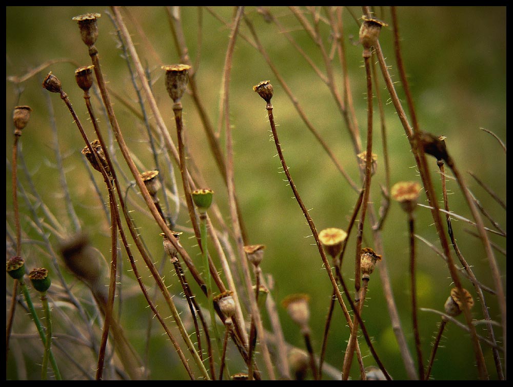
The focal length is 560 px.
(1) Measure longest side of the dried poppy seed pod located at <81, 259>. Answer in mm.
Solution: ~17 mm
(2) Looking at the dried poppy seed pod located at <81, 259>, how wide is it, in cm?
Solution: ~1.0 cm
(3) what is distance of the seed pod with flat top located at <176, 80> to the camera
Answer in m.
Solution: ~0.206 m
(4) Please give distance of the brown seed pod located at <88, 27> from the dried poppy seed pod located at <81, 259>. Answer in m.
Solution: ~0.084 m
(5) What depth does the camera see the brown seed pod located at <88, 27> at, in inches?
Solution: ~8.0 in
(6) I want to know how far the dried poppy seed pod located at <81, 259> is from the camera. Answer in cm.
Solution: ~18.2 cm
